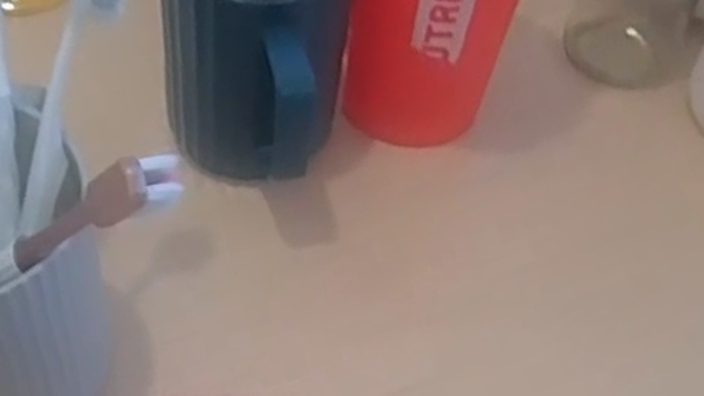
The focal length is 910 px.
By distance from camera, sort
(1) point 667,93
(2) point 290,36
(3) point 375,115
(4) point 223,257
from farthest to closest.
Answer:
(1) point 667,93, (3) point 375,115, (4) point 223,257, (2) point 290,36

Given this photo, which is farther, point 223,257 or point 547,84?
point 547,84

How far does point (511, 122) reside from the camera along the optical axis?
452 millimetres

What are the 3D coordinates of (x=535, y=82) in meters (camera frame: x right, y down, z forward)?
(0.092, -0.059, 0.472)

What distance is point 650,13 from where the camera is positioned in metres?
0.48

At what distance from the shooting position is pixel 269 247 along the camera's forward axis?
0.40 m

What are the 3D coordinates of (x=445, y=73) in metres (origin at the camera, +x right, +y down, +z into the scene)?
(0.040, -0.054, 0.397)

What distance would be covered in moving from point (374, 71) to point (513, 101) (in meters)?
0.08

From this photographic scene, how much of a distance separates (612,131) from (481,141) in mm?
69

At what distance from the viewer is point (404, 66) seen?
0.40 m

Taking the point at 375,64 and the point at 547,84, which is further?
the point at 547,84

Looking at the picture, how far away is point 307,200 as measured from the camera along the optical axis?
1.340 ft

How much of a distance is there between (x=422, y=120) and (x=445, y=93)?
2.1 centimetres

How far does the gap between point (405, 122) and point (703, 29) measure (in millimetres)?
154

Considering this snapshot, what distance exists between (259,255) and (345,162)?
0.06 metres

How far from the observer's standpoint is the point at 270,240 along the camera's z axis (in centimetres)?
39.9

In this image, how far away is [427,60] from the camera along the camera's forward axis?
390 mm

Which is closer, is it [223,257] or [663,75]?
[223,257]

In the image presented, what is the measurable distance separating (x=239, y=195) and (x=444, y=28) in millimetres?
116

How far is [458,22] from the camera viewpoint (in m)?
0.37

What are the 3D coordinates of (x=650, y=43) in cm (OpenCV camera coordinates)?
(15.5, -8.1, 49.2)

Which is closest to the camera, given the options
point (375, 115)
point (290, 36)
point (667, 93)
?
point (290, 36)

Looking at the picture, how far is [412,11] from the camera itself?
1.218ft
